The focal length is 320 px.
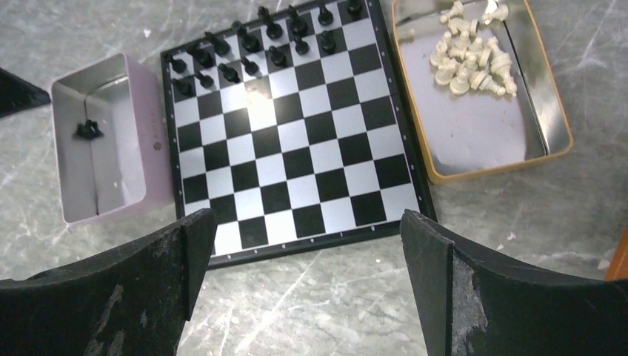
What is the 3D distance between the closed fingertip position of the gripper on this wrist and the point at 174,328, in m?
0.068

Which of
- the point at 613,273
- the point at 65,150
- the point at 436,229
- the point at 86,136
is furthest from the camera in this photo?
the point at 86,136

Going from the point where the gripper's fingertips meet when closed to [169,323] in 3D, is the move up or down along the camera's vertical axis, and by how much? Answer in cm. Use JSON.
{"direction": "down", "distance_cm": 3.0}

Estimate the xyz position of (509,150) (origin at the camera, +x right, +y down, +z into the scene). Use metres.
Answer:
(0.189, -0.026, 0.318)

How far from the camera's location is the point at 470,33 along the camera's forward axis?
1.094 feet

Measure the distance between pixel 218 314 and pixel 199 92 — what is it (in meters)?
0.262

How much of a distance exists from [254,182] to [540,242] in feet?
0.961

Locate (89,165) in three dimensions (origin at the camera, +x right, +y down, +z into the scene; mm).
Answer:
(-305, -14, 423)

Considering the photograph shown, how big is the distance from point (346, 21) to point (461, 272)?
344 mm

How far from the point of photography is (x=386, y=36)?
13.82 inches

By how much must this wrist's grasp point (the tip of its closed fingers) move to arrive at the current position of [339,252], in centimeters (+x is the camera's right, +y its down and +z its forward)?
(2.7, 6.2, 19.2)

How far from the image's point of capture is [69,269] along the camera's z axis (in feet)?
0.258

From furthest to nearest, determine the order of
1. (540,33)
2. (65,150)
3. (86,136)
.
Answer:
1. (86,136)
2. (65,150)
3. (540,33)

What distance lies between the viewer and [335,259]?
1.120 ft

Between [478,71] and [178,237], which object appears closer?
[178,237]

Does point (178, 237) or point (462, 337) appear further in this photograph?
point (178, 237)

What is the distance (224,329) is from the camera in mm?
356

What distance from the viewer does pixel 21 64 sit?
0.491m

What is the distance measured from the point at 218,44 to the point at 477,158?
32.0 cm

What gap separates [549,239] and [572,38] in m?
0.205

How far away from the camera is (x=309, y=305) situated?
0.340 meters

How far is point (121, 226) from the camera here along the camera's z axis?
40.6 centimetres

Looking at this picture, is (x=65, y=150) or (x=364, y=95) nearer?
(x=364, y=95)

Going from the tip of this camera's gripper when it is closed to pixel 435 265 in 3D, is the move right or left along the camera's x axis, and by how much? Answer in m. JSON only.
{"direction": "right", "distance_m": 0.043}

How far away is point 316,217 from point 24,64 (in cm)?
52.3

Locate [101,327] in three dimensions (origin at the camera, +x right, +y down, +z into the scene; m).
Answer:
(-0.050, 0.034, 0.073)

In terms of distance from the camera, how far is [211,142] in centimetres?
37.7
